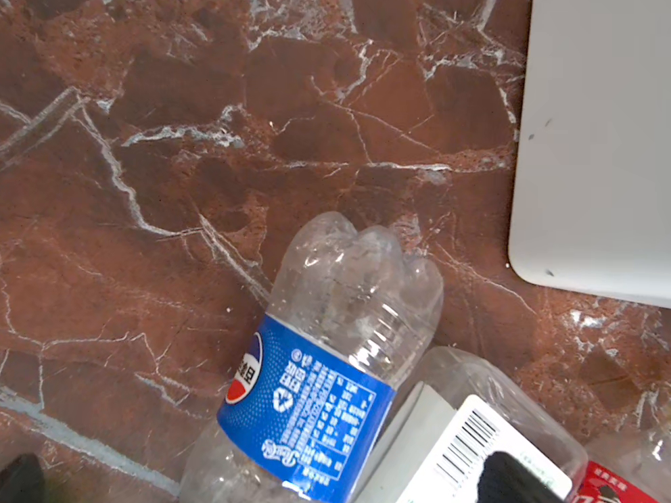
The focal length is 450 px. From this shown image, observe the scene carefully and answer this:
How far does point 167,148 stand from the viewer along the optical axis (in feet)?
0.654

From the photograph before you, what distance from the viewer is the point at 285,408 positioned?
156 millimetres

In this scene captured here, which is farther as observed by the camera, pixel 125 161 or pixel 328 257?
pixel 125 161

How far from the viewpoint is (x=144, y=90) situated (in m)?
0.197

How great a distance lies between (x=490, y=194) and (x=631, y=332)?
0.098 metres

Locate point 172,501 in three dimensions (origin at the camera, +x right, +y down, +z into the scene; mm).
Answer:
(-73, 102, 197)

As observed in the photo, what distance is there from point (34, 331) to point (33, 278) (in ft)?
0.070

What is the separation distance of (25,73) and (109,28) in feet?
0.140

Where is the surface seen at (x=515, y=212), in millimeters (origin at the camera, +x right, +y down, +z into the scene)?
(85, -19, 239)

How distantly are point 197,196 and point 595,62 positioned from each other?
17.5 centimetres

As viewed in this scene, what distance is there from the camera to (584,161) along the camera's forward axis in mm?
200

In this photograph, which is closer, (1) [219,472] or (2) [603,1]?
(1) [219,472]

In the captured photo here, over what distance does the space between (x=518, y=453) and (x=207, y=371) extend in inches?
5.07

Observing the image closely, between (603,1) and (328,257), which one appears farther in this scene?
(603,1)

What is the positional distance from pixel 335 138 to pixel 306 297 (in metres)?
0.089

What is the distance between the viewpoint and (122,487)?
0.626 ft

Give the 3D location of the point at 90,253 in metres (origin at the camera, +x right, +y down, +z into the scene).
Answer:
(-0.110, 0.001, 0.189)

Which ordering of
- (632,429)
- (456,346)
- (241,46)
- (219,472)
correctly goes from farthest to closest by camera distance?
(632,429), (456,346), (241,46), (219,472)

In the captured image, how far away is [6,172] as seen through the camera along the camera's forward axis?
0.590 ft

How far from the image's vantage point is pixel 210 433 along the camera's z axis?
168 millimetres

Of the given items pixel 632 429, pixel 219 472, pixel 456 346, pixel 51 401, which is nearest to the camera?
pixel 219 472

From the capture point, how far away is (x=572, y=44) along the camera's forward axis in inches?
8.49

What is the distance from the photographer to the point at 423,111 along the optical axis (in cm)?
23.4
